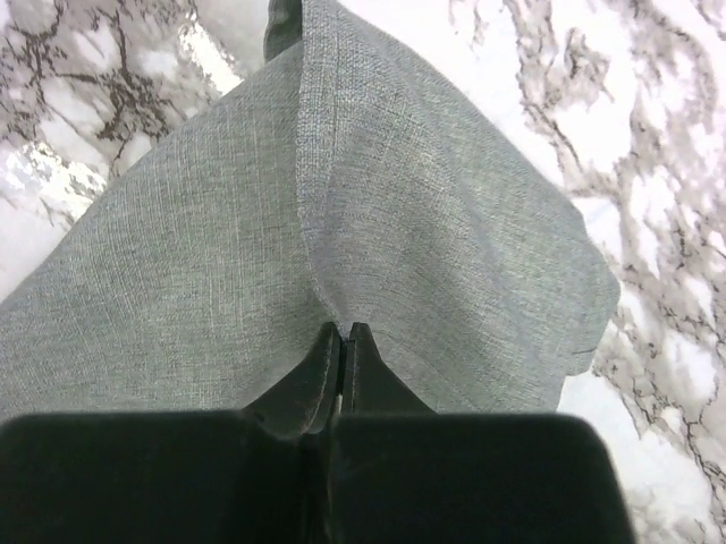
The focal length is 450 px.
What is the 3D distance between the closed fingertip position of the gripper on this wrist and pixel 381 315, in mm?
33

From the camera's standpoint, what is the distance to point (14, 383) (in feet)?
0.545

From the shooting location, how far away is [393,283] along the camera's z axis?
0.176 m

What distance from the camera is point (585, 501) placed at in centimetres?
3.0

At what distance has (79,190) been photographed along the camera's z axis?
7.15 inches

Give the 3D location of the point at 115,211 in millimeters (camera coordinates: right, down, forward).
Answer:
(-92, -23, 162)

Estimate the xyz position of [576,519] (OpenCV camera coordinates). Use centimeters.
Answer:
(1.4, 1.6, 2.9)

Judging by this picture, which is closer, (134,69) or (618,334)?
(134,69)

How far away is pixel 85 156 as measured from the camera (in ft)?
0.591

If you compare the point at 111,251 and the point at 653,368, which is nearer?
the point at 111,251

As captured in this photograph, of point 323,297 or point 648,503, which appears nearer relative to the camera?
point 323,297

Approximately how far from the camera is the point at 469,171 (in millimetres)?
174

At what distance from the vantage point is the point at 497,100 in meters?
0.193

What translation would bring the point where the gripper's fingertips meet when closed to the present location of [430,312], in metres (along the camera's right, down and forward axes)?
(0.031, -0.005, 0.027)

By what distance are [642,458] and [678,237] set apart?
113 mm

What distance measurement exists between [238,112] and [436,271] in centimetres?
9.4

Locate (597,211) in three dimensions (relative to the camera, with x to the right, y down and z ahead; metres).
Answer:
(0.106, -0.029, 0.204)

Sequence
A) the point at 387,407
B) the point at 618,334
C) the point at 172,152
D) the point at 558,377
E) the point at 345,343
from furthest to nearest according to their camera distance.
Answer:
the point at 618,334, the point at 558,377, the point at 172,152, the point at 345,343, the point at 387,407

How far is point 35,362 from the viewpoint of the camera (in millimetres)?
166

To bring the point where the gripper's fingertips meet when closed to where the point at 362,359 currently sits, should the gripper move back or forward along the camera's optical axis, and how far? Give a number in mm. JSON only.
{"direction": "back", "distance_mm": 42}

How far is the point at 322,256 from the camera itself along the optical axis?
165 millimetres

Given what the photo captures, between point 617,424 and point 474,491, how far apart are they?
233 millimetres

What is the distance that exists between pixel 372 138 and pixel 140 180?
0.086 m

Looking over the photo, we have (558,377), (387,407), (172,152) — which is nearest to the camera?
(387,407)

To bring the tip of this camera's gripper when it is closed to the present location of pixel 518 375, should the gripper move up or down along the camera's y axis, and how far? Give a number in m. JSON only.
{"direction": "down", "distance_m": 0.021}

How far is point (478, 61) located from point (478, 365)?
12.8 centimetres

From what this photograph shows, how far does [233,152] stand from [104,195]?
0.164 ft
